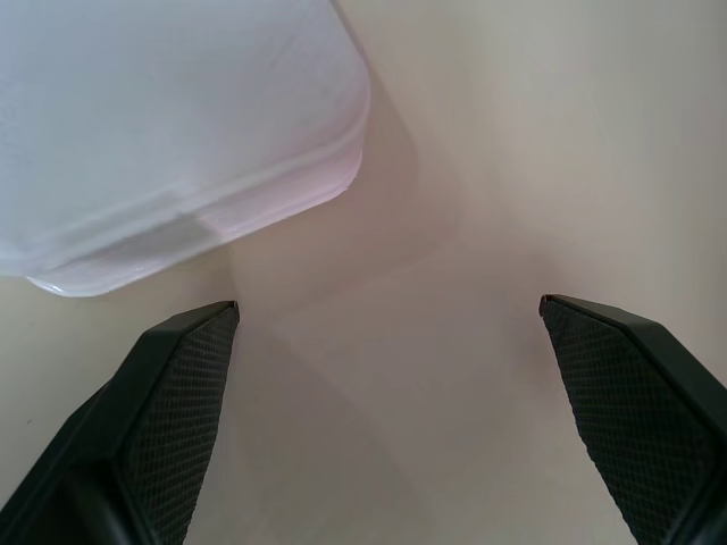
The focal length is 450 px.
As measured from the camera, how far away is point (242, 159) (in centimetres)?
8.5

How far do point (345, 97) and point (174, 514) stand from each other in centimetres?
8.1

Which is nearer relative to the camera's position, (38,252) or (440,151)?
(38,252)

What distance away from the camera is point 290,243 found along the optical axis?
0.106 meters

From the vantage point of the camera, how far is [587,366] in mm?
83

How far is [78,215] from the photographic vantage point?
0.264 ft

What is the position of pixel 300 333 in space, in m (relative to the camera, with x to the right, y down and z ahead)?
(-0.013, 0.014, 0.101)

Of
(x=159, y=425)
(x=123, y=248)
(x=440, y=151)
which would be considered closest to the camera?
(x=159, y=425)

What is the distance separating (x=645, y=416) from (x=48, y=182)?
10.8 cm

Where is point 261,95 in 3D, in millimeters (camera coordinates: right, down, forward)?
(-19, -35, 89)

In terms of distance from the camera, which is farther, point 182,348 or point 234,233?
point 234,233

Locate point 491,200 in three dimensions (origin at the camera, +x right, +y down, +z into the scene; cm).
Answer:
(3.5, -1.9, 11.6)

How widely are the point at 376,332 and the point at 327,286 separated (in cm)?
1.5

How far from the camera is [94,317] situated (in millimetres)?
98

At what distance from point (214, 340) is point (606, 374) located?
7.0 cm

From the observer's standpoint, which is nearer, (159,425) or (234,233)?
(159,425)

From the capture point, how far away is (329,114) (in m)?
0.090

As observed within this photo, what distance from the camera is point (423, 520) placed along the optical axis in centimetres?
8.9

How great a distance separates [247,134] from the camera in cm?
8.6

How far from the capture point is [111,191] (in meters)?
0.082

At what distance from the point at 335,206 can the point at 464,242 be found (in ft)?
0.108

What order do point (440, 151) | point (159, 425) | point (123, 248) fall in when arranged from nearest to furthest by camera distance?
point (159, 425) < point (123, 248) < point (440, 151)
